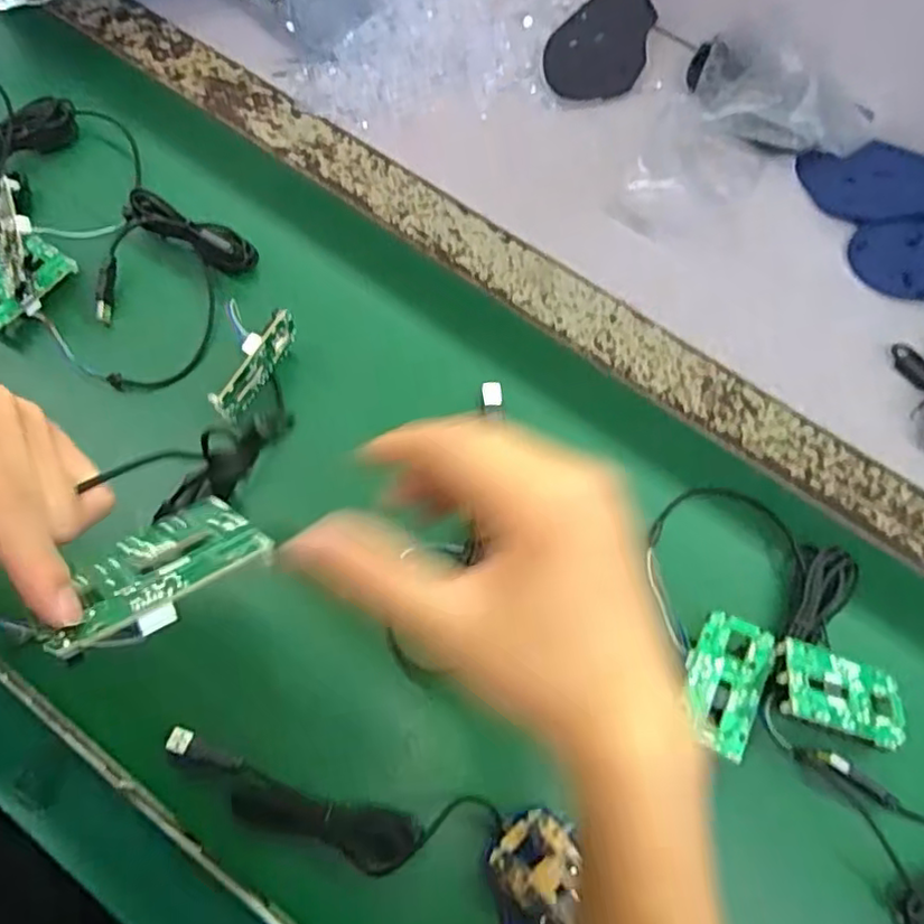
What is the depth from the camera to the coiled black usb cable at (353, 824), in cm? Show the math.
Edge pixels: (163, 745), (502, 826)
Real span parallel to the image plane: about 20.2 cm
Span in the image = sqrt((502 - 163)^2 + (826 - 745)^2) = 349 px
Focal length: about 700 px
Depth = focal length * real span / span in the image = 700 * 20.2 / 349 = 40.5 cm
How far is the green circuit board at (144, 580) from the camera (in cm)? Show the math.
Edge pixels: (43, 649), (263, 532)
Real span parallel to the image plane: about 8.7 cm
Span in the image = sqrt((263 - 43)^2 + (649 - 532)^2) = 249 px
Depth = focal length * real span / span in the image = 700 * 8.7 / 249 = 24.5 cm
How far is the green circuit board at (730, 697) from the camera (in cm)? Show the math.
Edge pixels: (757, 626), (716, 754)
Real span parallel to the image plane: about 8.0 cm
Span in the image = sqrt((757 - 716)^2 + (754 - 626)^2) = 134 px
Depth = focal length * real span / span in the image = 700 * 8.0 / 134 = 41.8 cm
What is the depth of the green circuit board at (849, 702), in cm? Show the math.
Edge pixels: (777, 675), (906, 721)
Real span parallel to the image plane: about 7.9 cm
Span in the image = sqrt((906 - 777)^2 + (721 - 675)^2) = 137 px
Depth = focal length * real span / span in the image = 700 * 7.9 / 137 = 40.4 cm
